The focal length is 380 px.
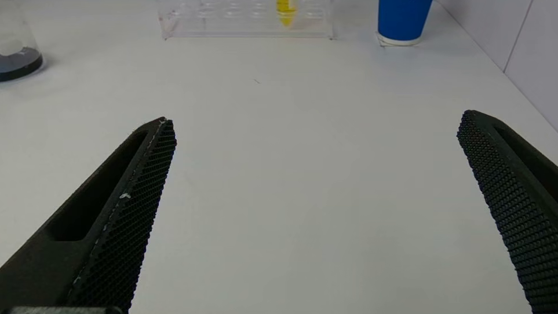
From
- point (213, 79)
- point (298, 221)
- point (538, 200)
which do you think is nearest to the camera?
point (538, 200)

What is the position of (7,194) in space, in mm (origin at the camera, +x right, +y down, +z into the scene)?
(-212, 29, 299)

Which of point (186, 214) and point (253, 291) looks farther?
point (186, 214)

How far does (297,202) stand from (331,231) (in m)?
0.036

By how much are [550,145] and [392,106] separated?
14.6cm

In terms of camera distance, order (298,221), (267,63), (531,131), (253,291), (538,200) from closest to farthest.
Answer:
(538,200) → (253,291) → (298,221) → (531,131) → (267,63)

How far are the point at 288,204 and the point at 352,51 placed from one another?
273 millimetres

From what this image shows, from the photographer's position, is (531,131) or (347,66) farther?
(347,66)

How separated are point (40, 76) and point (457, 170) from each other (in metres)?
0.461

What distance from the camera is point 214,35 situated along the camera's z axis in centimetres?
52.4

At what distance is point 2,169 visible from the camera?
32.2cm

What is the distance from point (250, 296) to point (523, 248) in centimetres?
17.4

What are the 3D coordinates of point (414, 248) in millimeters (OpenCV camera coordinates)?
(92, 62, 256)

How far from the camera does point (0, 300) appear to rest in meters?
0.066

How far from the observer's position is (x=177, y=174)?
31.4 centimetres

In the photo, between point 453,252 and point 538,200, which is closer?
point 538,200

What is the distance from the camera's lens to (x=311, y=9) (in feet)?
1.723

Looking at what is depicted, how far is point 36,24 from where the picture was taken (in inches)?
22.33

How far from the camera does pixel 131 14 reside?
59.3 centimetres

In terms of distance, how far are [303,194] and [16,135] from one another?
0.277 m

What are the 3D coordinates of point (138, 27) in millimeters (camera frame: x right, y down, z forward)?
(-207, -191, 551)

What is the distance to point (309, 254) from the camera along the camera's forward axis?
254 millimetres

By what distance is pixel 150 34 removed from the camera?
20.93 inches
